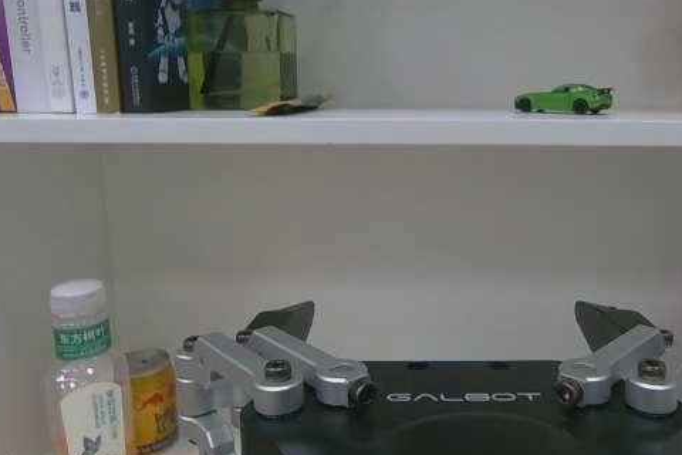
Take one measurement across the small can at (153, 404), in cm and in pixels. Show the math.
Actual span: about 10.1 cm
Edge pixels: (149, 349), (158, 449)
Apparent span = sqrt((158 - 149)^2 + (449 - 349)^2) = 100 px
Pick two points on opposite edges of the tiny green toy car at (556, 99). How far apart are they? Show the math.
Actual span: about 8.3 cm
Edge pixels: (513, 99), (613, 99)
Apparent span = 613 - 513 = 100 px
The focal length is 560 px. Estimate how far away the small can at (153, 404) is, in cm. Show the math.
Distance from the camera = focal length * actual span / apparent span = 560 * 10.1 / 100 = 56.6 cm
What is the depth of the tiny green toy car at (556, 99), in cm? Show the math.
Distance from the camera = focal length * actual span / apparent span = 560 * 8.3 / 100 = 46.5 cm
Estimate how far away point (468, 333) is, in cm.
67.9
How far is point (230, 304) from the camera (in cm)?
67.9
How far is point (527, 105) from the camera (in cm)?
48.1
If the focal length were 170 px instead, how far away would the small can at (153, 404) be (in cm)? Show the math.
Distance from the camera = focal length * actual span / apparent span = 170 * 10.1 / 100 = 17.2 cm
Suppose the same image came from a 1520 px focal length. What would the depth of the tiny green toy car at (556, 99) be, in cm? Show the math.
Distance from the camera = focal length * actual span / apparent span = 1520 * 8.3 / 100 = 126.2 cm
